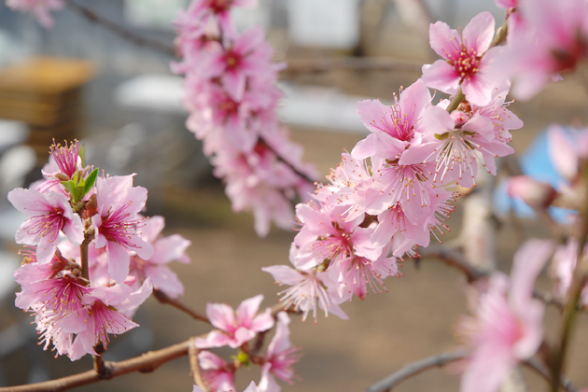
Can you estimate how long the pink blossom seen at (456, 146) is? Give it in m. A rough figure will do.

0.04 m

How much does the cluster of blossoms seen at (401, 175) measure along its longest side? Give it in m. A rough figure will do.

0.14 m

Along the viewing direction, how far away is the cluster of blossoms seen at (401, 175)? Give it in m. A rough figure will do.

0.34 m

